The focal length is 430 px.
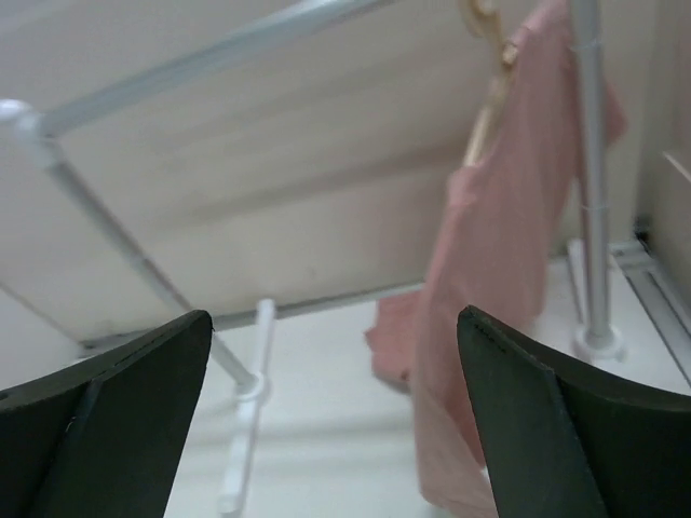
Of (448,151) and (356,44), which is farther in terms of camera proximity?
(448,151)

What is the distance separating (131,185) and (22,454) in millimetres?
694

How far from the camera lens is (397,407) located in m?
0.600

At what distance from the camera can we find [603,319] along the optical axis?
0.503 meters

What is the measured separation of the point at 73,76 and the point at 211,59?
350 mm

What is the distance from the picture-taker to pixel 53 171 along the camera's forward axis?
412 millimetres

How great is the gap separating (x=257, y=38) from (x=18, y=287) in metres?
0.836

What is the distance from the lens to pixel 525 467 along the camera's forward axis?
3.66 inches

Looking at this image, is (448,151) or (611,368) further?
(448,151)

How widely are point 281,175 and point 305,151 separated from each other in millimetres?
56

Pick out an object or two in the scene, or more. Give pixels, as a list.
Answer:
- hanger [499, 86]

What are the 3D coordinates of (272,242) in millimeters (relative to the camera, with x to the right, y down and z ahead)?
(-129, -34, 735)

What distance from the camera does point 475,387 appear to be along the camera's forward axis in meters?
0.129

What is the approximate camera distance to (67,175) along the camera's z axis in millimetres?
422

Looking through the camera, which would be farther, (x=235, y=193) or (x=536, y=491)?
(x=235, y=193)

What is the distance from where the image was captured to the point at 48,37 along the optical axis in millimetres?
528

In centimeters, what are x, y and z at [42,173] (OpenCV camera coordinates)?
(-48.1, -14.0, 66.6)

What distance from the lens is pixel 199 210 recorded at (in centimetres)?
70.0
